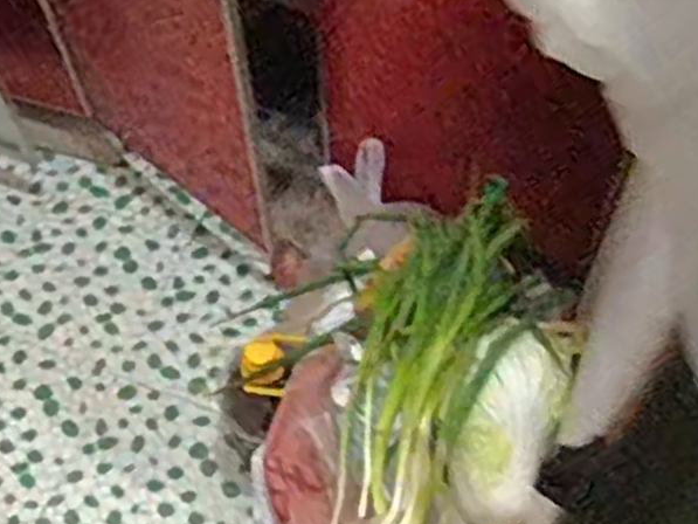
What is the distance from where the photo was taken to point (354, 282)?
124.8 cm

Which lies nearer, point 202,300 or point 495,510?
point 495,510

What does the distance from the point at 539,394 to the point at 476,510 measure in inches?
5.58

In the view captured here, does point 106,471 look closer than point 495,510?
No

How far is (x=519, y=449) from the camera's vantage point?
0.965m

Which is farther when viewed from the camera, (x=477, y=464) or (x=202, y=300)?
(x=202, y=300)

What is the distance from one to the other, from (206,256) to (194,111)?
0.261 m

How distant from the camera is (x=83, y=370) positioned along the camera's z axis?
158.0 centimetres

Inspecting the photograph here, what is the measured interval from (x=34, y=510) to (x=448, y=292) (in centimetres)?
85.5

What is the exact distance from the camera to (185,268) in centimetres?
165.5

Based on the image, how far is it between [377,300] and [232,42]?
0.607 metres

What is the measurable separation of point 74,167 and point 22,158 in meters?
0.103

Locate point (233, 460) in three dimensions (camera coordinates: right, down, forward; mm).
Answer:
(-185, 318, 1454)

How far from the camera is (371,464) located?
3.269 feet

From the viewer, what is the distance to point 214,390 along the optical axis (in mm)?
1504

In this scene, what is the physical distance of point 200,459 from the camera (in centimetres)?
147.0

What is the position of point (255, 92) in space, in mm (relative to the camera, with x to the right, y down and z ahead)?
(-154, -273, 1538)

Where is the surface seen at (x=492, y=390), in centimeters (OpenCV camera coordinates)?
(15.2, 13.7, 98.0)

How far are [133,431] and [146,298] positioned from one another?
0.244 m

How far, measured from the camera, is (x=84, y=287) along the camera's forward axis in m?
1.641

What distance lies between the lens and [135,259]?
1671 mm
